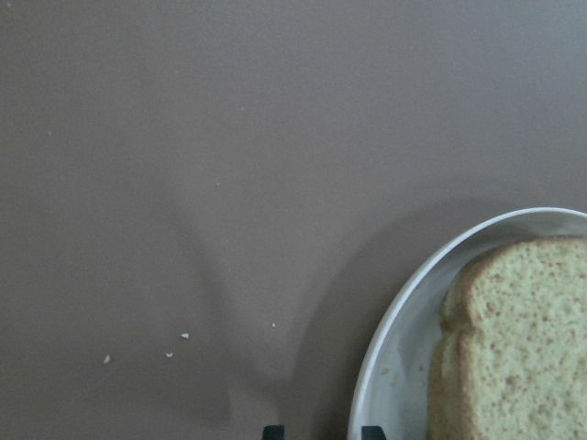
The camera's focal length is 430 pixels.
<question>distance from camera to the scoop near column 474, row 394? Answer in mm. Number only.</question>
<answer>Not in frame.</answer>
<question>Find the stacked sandwich and give the pixel.</question>
<answer>column 515, row 339</answer>
<question>At which pixel can you see a plate, and how far away, in mm?</question>
<answer>column 385, row 321, 169mm</answer>
